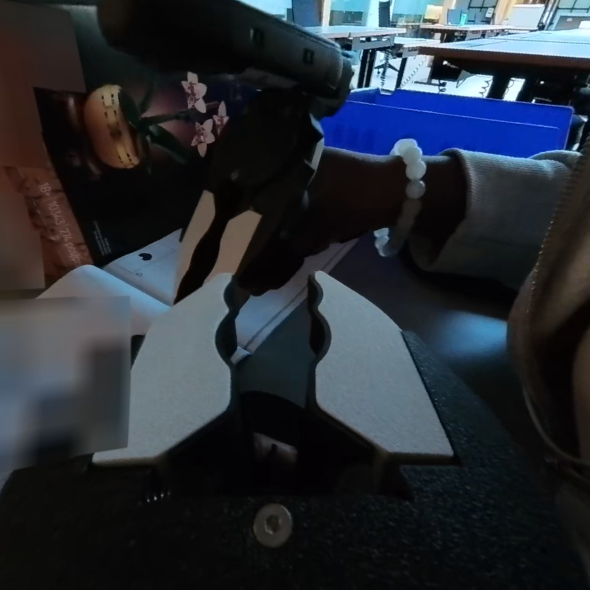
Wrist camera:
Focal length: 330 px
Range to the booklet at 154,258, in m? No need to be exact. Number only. 0.31
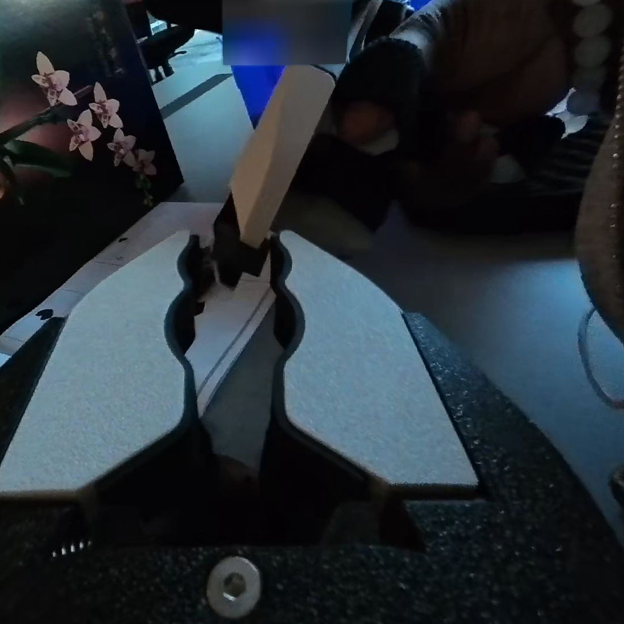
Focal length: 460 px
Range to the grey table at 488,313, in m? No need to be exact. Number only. 0.24
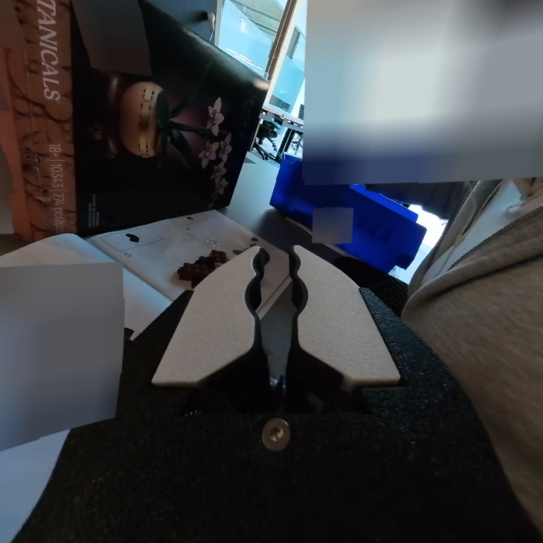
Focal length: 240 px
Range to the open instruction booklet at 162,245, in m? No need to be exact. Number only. 0.27
